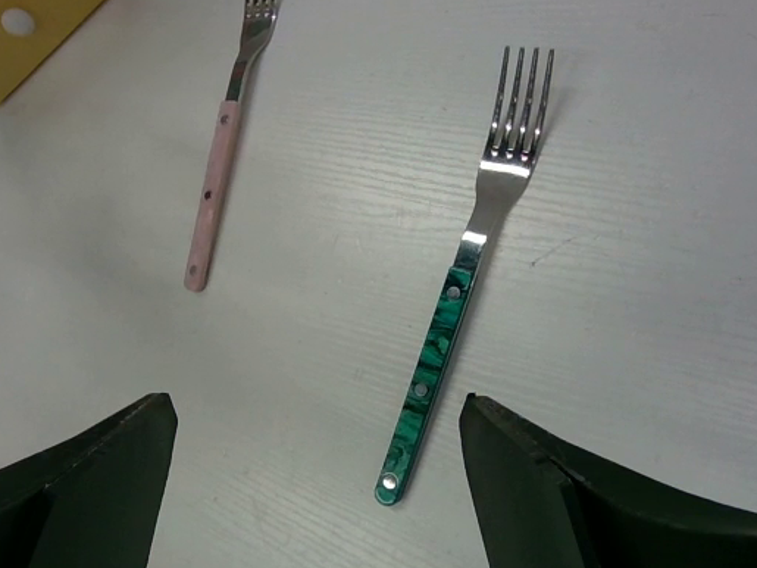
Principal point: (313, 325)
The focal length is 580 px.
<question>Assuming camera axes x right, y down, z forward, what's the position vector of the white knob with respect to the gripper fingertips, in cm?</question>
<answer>[-21.4, -24.1, 26.3]</answer>
